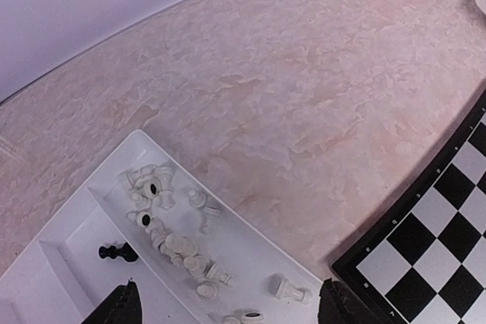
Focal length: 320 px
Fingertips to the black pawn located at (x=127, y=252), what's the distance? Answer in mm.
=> 204 millimetres
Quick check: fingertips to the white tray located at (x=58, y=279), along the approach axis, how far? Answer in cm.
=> 10.9 centimetres
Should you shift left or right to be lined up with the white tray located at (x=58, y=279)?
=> left
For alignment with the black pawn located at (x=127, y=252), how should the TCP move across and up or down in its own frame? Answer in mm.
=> 90 millimetres to the left, 122 millimetres down
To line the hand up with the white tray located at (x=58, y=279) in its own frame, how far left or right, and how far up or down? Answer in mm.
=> 157 millimetres to the left, 139 millimetres down
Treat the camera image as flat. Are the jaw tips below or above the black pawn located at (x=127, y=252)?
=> below
